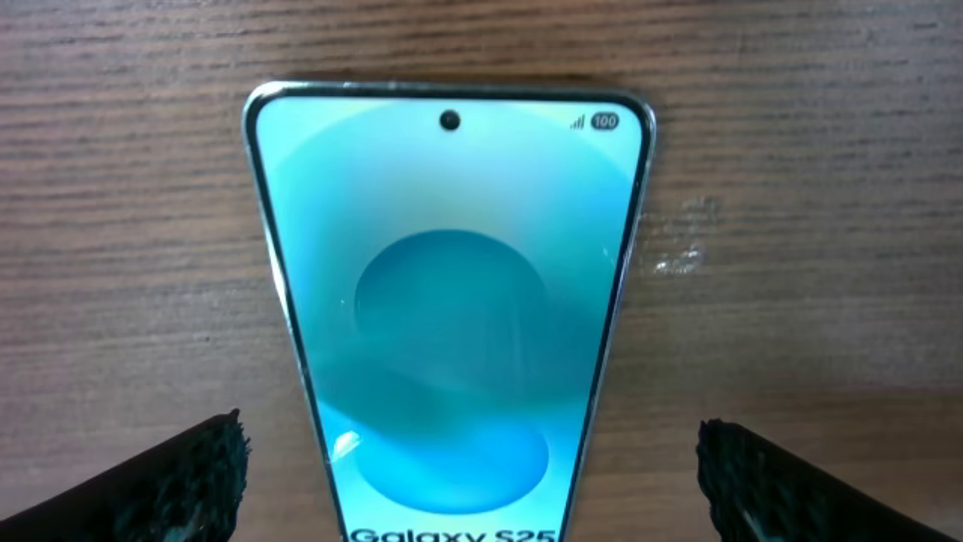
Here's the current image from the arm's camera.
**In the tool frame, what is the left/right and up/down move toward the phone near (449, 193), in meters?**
0.005 to the left, 0.045 up

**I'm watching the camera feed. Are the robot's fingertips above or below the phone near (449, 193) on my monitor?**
below

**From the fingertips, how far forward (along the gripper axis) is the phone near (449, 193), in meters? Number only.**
0.018

